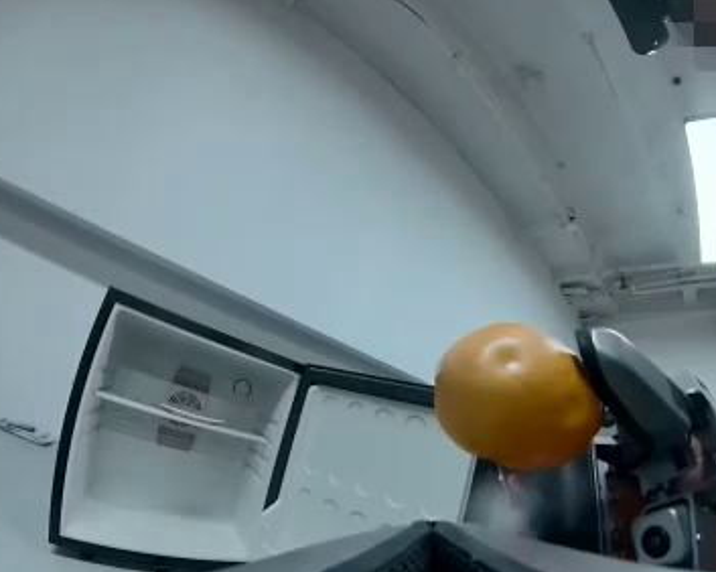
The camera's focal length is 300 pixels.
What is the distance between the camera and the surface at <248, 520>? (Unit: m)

0.56

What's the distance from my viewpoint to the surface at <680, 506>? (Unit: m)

0.07

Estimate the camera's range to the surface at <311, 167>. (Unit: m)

1.55

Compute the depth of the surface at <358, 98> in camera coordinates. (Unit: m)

1.80

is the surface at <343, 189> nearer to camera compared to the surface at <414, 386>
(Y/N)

N.

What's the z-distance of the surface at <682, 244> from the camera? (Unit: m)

1.88

